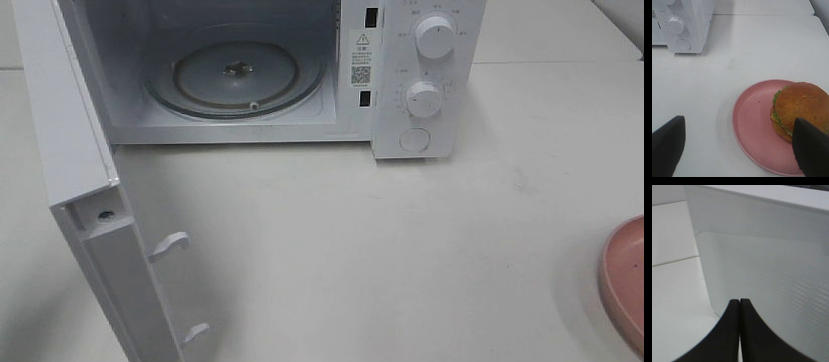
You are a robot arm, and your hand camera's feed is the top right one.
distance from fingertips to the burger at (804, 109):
20.3 centimeters
